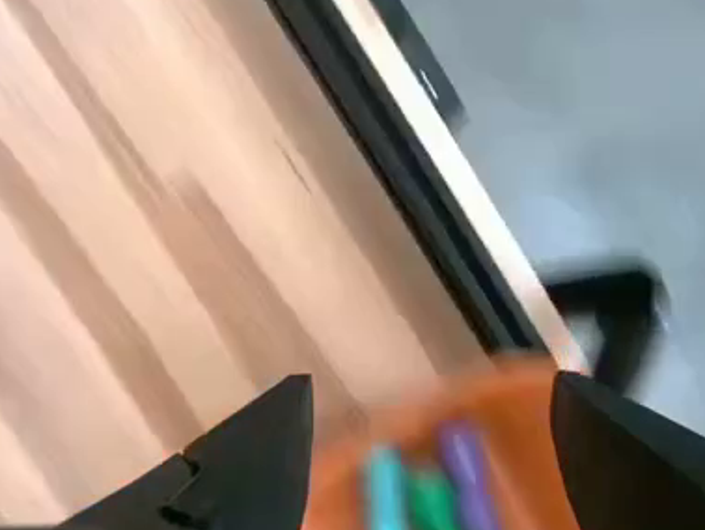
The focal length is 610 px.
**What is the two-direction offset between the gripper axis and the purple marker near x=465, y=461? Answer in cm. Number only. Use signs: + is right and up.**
[2.4, -10.4]

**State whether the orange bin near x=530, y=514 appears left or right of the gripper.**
right

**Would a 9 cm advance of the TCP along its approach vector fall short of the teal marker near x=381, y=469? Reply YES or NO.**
YES

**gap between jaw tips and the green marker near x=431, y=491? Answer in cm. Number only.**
16.5

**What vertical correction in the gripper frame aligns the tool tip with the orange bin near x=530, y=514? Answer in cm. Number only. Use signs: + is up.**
-13.4

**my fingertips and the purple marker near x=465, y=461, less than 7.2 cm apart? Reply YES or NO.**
NO

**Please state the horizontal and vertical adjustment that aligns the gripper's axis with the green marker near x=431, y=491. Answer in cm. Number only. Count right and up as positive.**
[1.0, -11.5]

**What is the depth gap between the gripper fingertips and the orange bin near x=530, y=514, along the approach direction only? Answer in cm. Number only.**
12.5

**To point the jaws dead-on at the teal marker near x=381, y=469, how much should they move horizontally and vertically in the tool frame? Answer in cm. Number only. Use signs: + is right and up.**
[-1.2, -10.6]

